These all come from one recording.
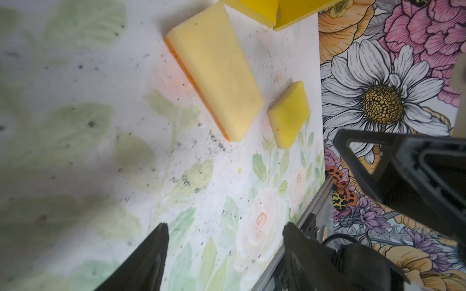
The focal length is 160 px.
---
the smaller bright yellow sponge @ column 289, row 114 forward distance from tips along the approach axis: 20.2 cm.
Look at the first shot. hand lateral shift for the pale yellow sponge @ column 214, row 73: Left: 1.0 cm.
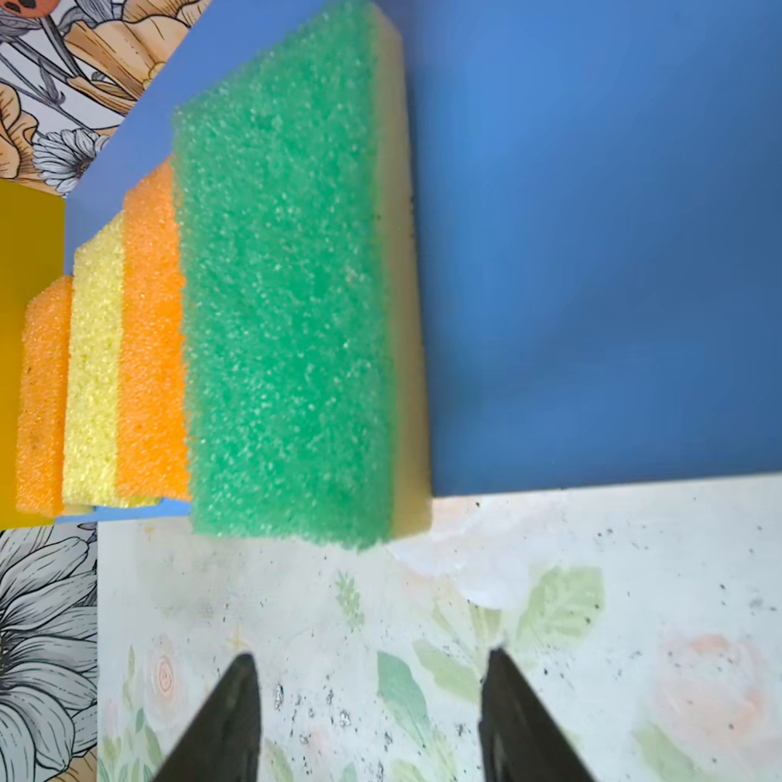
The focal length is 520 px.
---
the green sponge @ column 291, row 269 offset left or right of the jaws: Left: 1.7 cm.
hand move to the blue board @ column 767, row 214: Right: 6.3 cm; up: 7.3 cm; forward: 2.1 cm.
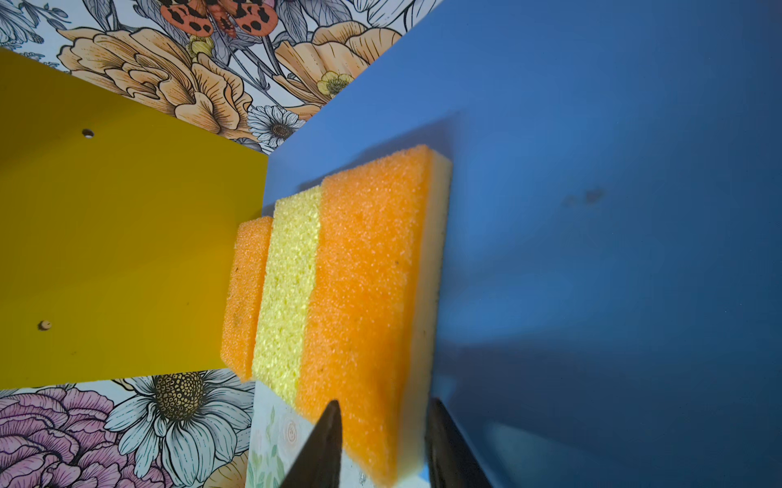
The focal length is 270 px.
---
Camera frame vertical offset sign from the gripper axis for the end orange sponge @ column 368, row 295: Up.
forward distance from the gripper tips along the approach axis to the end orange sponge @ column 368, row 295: 3.2 cm.
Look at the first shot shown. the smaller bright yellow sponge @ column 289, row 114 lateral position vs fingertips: Right: 10.8 cm.
